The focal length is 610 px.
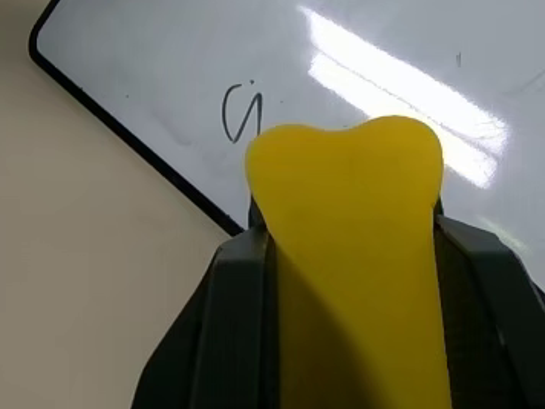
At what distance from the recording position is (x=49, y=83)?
0.800ft

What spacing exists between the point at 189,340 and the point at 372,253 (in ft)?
0.106

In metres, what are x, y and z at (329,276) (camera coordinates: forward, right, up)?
(0.089, 0.008, -0.010)

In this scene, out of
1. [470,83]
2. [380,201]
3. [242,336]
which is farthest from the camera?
[470,83]

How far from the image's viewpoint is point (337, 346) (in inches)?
3.36

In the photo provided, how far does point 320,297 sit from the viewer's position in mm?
88

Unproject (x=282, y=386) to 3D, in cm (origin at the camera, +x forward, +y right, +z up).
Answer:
(8.6, 0.1, -2.6)

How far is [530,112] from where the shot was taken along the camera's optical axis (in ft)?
0.515

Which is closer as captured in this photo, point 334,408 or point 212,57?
point 334,408

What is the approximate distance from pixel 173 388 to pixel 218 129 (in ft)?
0.470

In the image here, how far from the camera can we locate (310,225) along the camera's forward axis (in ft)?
0.302

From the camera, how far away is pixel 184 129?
207 millimetres

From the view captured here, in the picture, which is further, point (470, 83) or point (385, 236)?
point (470, 83)

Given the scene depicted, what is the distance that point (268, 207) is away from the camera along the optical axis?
0.309 feet

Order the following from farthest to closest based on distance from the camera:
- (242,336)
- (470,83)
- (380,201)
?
(470,83) > (380,201) > (242,336)

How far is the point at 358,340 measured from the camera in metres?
0.085

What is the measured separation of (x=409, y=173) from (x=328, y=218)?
15 mm

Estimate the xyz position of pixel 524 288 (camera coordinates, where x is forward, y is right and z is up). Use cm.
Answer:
(7.2, 3.1, -1.0)

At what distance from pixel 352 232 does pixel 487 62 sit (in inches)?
3.79

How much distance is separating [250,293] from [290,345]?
1.7cm

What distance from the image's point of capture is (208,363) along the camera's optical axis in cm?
6.5

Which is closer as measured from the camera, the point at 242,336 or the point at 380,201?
the point at 242,336
